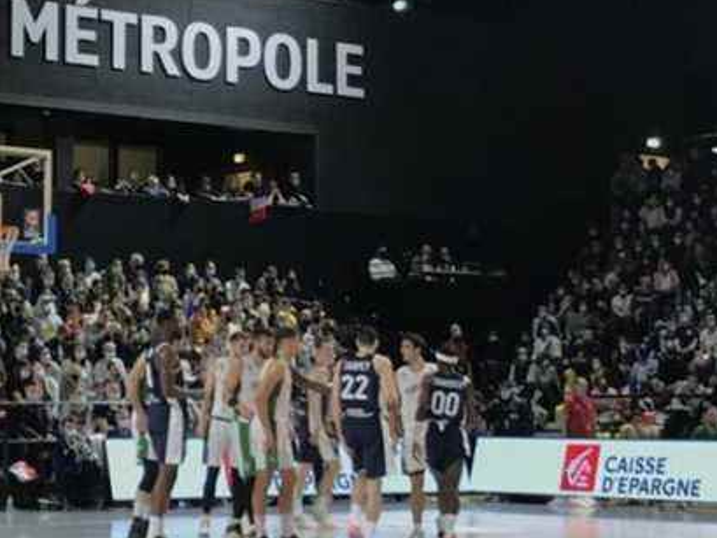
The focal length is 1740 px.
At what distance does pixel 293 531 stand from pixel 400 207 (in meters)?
20.6

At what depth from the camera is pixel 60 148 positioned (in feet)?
111

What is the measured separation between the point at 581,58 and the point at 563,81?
85 centimetres

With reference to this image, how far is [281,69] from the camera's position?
116 ft

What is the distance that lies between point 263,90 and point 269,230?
291 centimetres

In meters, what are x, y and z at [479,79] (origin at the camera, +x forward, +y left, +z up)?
(38.80, -2.66, 4.18)

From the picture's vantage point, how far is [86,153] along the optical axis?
3549 centimetres

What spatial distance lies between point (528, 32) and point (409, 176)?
4.96 meters

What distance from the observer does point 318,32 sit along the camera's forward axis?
36.1m

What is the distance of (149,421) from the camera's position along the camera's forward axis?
52.4 ft

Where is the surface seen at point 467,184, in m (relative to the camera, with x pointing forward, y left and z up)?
(38.47, -2.38, 1.84)

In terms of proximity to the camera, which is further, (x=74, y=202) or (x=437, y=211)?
(x=437, y=211)

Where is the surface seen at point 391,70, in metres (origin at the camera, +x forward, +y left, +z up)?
(37.35, -0.71, 4.23)

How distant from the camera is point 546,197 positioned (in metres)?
39.8

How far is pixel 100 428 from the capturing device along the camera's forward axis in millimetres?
24636

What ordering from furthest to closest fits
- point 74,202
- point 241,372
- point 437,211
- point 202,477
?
point 437,211, point 74,202, point 202,477, point 241,372

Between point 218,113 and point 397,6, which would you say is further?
point 397,6

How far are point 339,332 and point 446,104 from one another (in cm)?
782

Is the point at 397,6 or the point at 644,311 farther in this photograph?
the point at 397,6

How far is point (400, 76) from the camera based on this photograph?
37523 mm

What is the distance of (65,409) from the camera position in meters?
24.8

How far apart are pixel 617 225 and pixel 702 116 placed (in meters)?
4.93

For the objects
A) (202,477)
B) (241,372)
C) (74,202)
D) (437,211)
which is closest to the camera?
(241,372)
